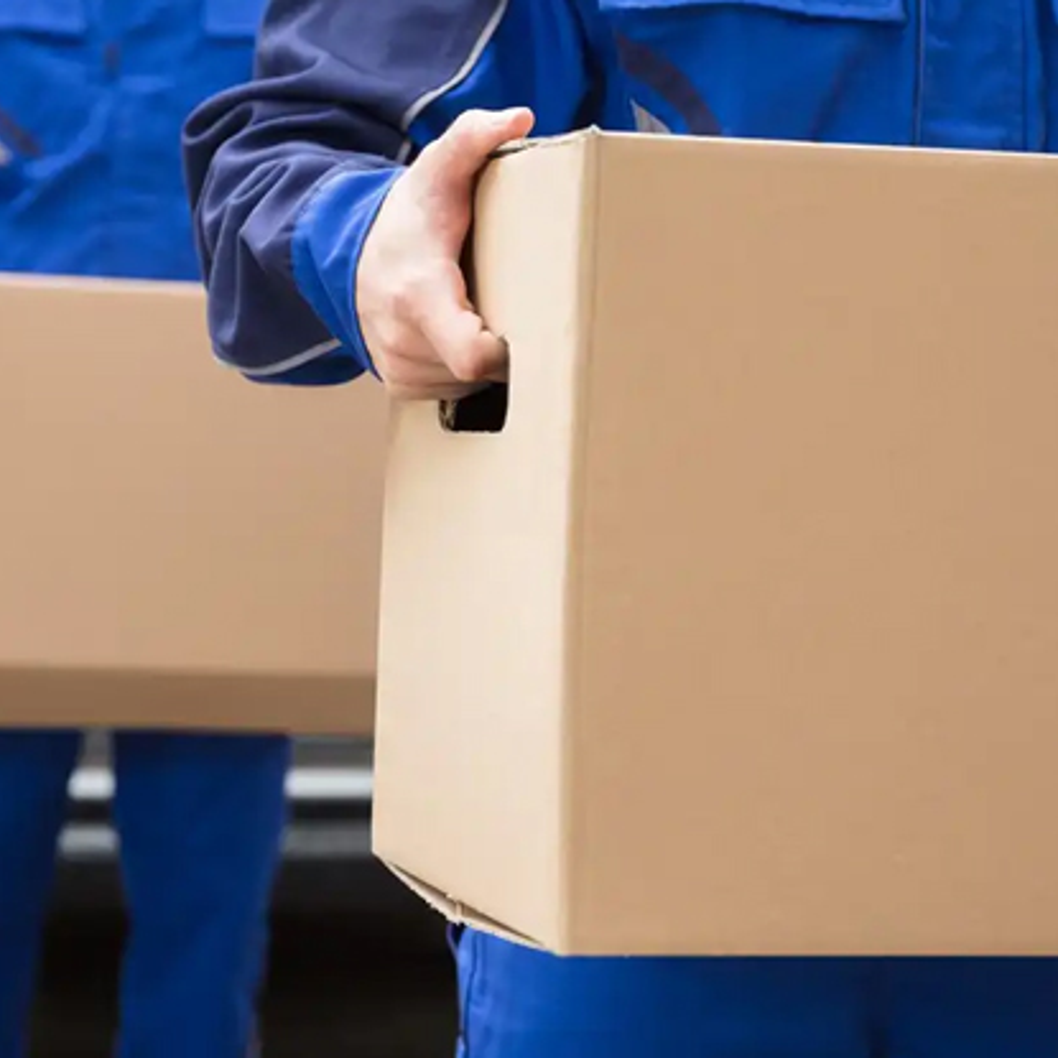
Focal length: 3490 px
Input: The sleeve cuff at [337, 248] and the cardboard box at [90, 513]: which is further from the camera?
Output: cardboard box
